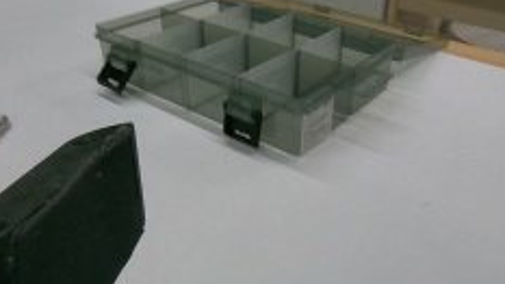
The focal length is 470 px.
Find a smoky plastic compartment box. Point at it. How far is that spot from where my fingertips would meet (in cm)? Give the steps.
Where the fingertips would meet: at (348, 139), depth ≈ 11.2 cm
Smoky plastic compartment box: at (276, 70), depth ≈ 31.7 cm
Forward = object depth - fingertip depth = 31.7 - 11.2 = 20.5 cm
Right of the fingertips ≈ -3.2 cm
Down from the fingertips ≈ -3.5 cm
Total distance = sqrt(forward^2 + right^2 + down^2) = sqrt(20.5^2 + (-3.2)^2 + (-3.5)^2) = 21.0 cm
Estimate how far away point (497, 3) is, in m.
1.35
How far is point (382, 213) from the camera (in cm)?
24.7
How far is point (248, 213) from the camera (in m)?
0.24
